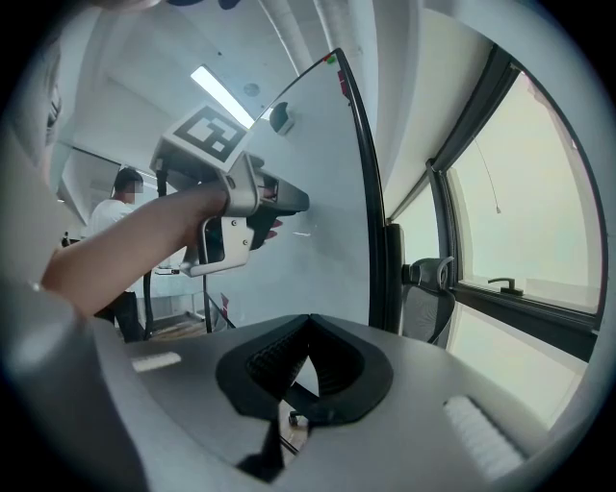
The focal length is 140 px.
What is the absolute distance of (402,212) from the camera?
176.3cm

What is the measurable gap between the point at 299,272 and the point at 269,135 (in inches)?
17.58

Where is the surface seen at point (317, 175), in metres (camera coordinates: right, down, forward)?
(0.013, -0.123, 0.246)

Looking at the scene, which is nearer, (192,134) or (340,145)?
(192,134)

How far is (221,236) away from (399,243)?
0.18 m

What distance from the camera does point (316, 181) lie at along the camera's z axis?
0.25m

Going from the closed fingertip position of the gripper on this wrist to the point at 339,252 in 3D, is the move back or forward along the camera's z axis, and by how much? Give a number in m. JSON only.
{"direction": "forward", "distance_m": 0.100}

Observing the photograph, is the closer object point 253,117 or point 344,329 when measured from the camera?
point 344,329

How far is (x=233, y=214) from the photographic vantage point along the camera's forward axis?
4.36 inches

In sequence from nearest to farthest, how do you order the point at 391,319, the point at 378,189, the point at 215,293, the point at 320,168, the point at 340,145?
the point at 391,319 → the point at 378,189 → the point at 340,145 → the point at 320,168 → the point at 215,293

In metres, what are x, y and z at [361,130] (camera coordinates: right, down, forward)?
(0.080, -0.177, 0.186)

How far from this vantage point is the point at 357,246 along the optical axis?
0.616 feet

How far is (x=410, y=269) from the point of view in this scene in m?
0.14

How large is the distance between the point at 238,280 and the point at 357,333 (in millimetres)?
479

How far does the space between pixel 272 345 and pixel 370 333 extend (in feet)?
0.18

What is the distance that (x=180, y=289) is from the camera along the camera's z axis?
1.60 metres

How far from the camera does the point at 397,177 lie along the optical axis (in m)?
1.08

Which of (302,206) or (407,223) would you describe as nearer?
(302,206)

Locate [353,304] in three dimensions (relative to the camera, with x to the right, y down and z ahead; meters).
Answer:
(0.059, 0.082, 0.183)

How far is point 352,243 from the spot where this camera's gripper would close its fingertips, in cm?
12.0

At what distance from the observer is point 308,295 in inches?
9.41

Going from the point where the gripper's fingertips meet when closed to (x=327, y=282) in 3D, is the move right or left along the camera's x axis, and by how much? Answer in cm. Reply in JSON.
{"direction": "right", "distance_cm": 3.4}

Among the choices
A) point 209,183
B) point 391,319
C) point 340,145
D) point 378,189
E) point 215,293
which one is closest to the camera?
point 209,183

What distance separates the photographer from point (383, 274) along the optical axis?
0.16m

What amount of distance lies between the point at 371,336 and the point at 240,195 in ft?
0.43

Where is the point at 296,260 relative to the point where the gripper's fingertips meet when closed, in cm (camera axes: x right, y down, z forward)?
(-1.7, -2.1, 15.8)
